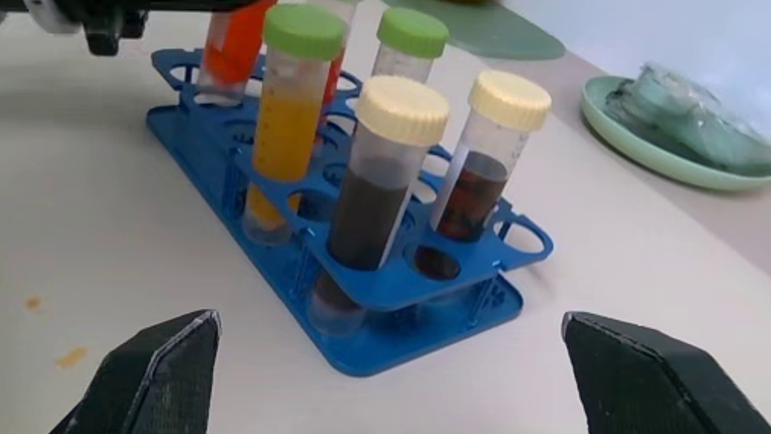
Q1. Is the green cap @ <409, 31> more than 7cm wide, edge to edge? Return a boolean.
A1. False

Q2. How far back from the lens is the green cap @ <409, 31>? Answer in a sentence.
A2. In this image, the depth of the green cap @ <409, 31> is roughly 28.2cm.

